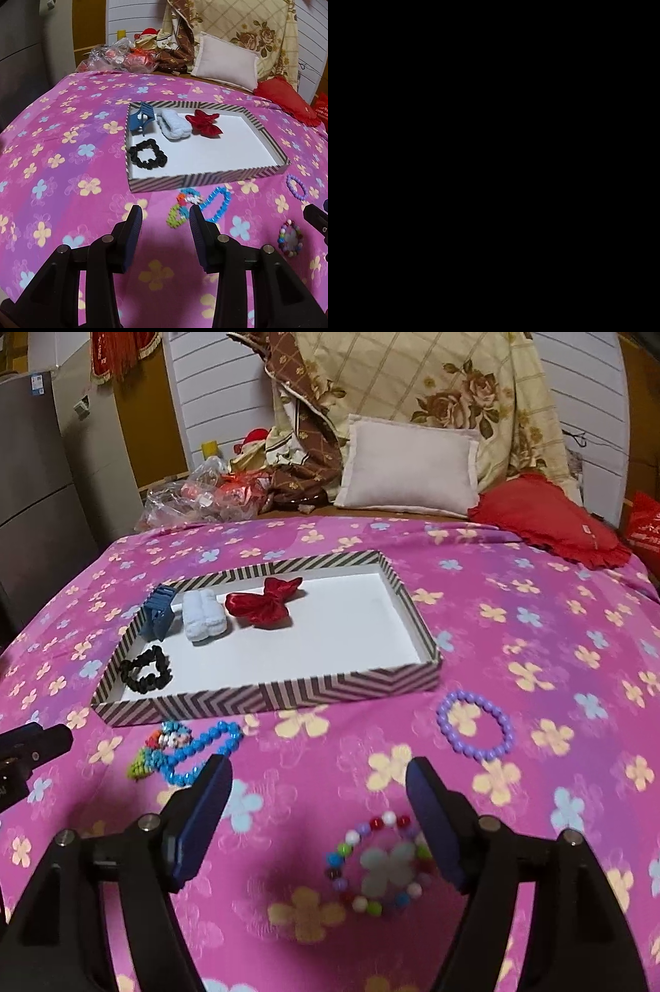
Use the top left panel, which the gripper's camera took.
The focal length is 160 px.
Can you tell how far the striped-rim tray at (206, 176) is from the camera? ~22.2cm.
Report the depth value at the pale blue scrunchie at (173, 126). ~28.6cm.
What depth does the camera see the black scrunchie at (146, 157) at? ~27.7cm.
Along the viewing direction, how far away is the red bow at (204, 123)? ~31.9cm.
